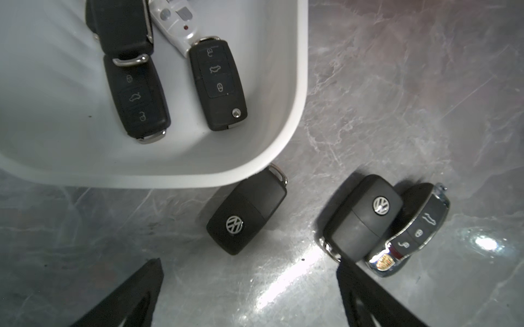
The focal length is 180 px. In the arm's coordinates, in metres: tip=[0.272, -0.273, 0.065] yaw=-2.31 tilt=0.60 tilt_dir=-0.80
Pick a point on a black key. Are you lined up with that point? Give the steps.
Black key: pixel (246, 217)
Where the gripper would land if lowered straight down: (251, 245)
Gap right in the image ≈ -0.004 m
Gap up in the image ≈ 0.019 m
Image right, in the arm's axes = (cos(yaw), sin(yaw)) = (cos(-2.31), sin(-2.31)) = (-0.674, -0.739)
Image up, in the arm's axes = (-sin(yaw), cos(yaw)) = (0.739, -0.674)
Move = gap right × image right + gap up × image up = -0.004 × (-0.674, -0.739) + 0.019 × (0.739, -0.674) = (0.017, -0.010) m
Target = tip + move = (0.272, -0.273) + (0.017, -0.010) = (0.289, -0.283) m
Length of the move = √(0.017² + (-0.010)²) = 0.01972 m
Lined up (within 0.02 m)? 0.01972 < 0.02, so yes
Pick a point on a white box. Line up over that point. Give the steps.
White box: pixel (300, 85)
Where the gripper would land if lowered straight down: (251, 245)
Gap right in the image ≈ 0.023 m
Gap up in the image ≈ 0.085 m
Image right, in the arm's axes = (cos(yaw), sin(yaw)) = (cos(-2.31), sin(-2.31)) = (-0.674, -0.739)
Image up, in the arm's axes = (-sin(yaw), cos(yaw)) = (0.739, -0.674)
Move = gap right × image right + gap up × image up = 0.023 × (-0.674, -0.739) + 0.085 × (0.739, -0.674) = (0.047, -0.074) m
Target = tip + move = (0.272, -0.273) + (0.047, -0.074) = (0.319, -0.347) m
Length of the move = √(0.047² + (-0.074)²) = 0.088 m
Lined up before the move (within 0.02 m)? 0.088 ≥ 0.02, so no
